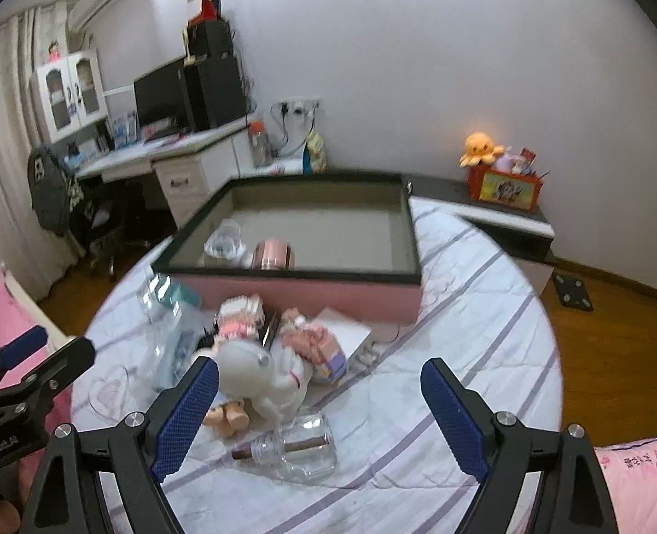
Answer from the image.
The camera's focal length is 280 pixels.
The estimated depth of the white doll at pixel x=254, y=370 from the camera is 17.1 cm.
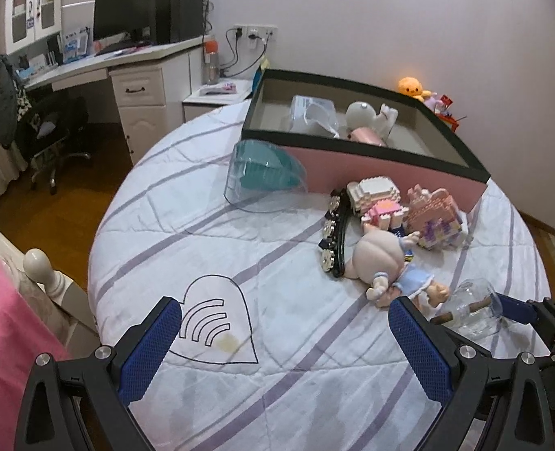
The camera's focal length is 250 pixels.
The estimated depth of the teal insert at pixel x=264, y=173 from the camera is 19.5 cm.
